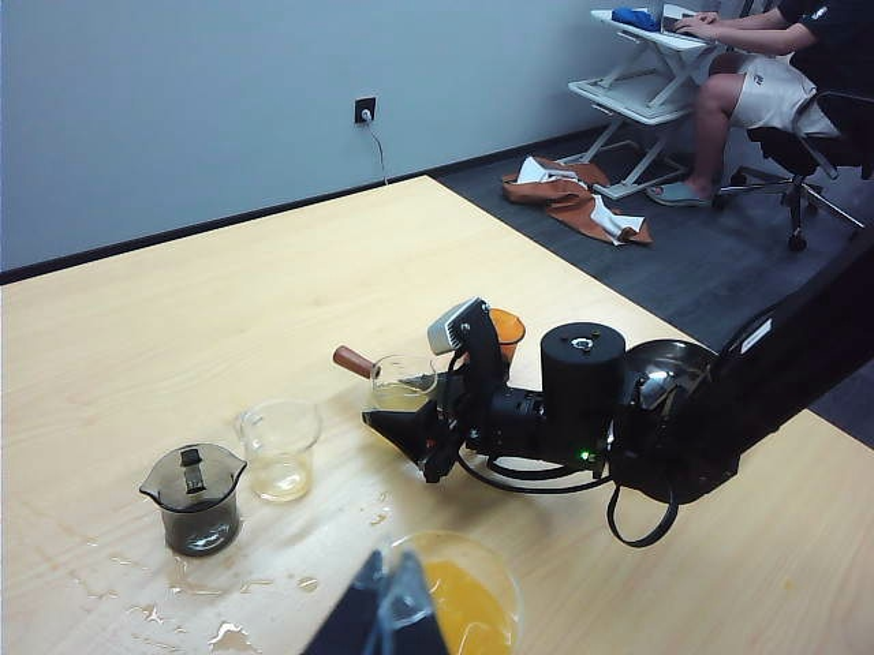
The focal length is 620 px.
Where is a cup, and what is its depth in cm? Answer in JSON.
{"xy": [280, 430], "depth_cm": 55.4}
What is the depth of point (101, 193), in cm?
184.4
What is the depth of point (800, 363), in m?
0.33
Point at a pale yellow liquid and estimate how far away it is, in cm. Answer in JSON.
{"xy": [280, 476], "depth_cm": 51.6}
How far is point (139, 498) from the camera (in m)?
0.48
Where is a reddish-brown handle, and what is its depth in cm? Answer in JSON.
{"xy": [347, 358], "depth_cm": 58.9}
